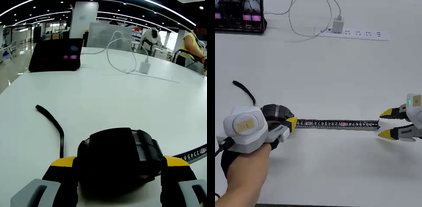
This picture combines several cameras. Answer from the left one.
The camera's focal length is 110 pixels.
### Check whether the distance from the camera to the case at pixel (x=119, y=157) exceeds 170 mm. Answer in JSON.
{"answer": false}

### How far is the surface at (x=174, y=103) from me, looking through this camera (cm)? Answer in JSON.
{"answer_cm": 29.8}

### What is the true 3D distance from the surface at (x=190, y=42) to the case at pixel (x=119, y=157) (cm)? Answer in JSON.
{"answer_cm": 163.5}

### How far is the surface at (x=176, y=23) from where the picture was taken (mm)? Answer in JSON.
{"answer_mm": 3611}

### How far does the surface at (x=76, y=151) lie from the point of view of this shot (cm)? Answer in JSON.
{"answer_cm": 16.1}

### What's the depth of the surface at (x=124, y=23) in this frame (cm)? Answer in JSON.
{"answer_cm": 516.0}

